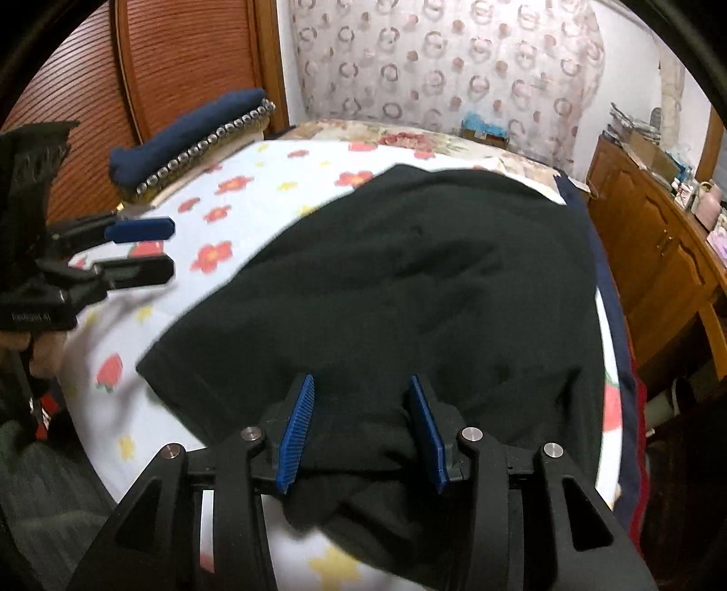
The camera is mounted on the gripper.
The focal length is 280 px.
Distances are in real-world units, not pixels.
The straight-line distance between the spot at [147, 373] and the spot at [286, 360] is 10 cm.
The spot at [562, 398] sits 12 cm from the camera.
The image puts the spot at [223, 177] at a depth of 34 cm.
